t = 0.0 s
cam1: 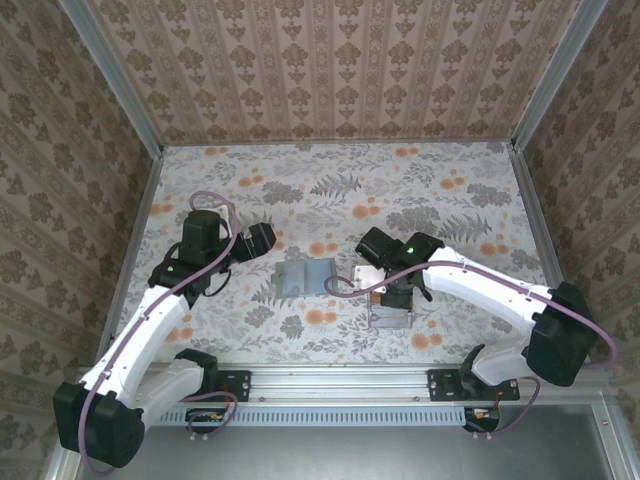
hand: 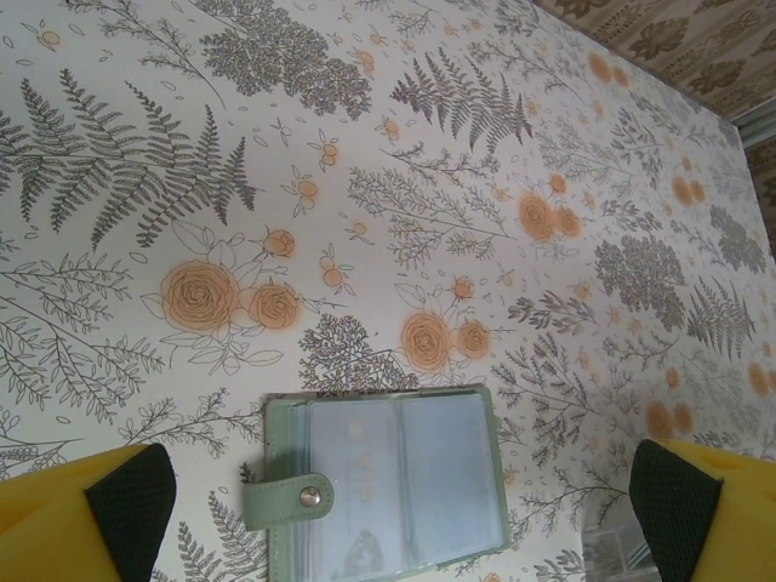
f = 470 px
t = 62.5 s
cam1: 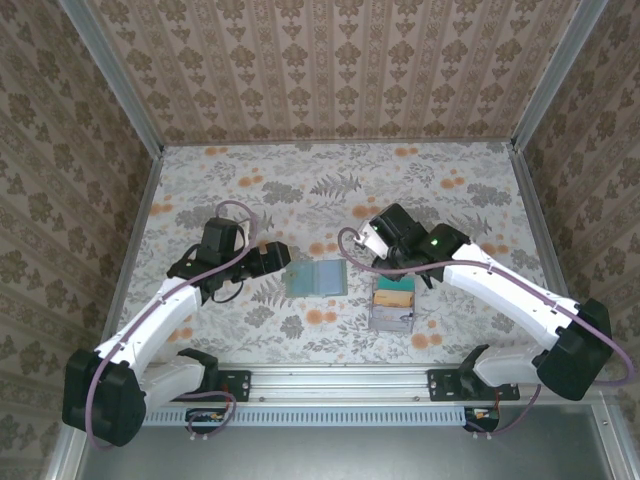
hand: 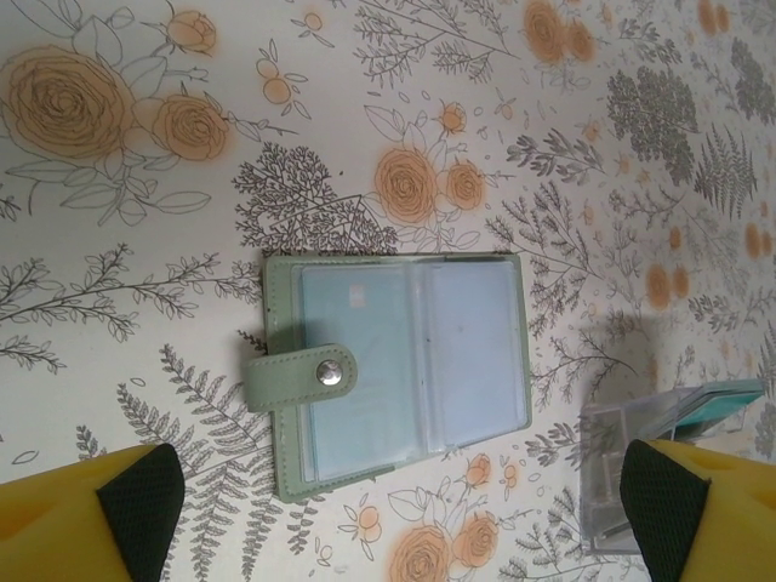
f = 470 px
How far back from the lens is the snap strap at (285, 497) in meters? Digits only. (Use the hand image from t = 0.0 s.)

0.232

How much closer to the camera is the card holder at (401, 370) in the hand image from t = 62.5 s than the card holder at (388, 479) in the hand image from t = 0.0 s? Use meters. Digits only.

0.044

